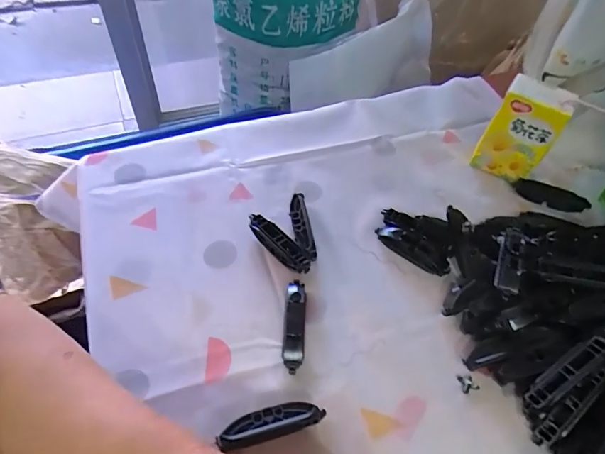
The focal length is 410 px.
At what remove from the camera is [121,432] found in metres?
0.245

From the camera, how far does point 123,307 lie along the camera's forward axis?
36.9cm

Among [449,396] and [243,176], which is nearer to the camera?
[449,396]

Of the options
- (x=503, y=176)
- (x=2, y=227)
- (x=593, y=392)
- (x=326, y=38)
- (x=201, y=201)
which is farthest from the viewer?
(x=326, y=38)

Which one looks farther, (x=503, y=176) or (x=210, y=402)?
(x=503, y=176)

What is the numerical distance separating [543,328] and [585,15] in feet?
0.964

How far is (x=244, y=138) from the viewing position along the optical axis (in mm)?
488

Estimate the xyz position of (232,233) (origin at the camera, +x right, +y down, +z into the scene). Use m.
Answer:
(-0.071, 0.007, 0.419)

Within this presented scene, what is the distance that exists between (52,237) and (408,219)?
0.632 m

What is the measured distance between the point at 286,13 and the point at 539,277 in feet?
2.314

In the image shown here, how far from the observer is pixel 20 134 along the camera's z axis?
1.422 metres

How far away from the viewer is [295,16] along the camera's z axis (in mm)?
835

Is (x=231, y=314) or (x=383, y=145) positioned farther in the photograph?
(x=383, y=145)

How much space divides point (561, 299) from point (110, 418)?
13.89 inches

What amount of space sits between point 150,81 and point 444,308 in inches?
44.14

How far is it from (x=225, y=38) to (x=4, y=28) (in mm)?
1275

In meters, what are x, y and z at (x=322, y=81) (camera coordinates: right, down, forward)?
(0.043, -0.321, 0.911)

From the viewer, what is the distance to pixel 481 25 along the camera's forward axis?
90.8cm

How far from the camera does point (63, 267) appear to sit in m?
0.738

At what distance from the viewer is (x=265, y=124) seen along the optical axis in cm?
51.2

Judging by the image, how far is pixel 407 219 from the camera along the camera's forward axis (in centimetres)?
43.2

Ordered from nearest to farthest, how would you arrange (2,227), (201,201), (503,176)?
1. (201,201)
2. (503,176)
3. (2,227)

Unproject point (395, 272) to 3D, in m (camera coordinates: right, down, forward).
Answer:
(0.092, 0.045, 0.410)
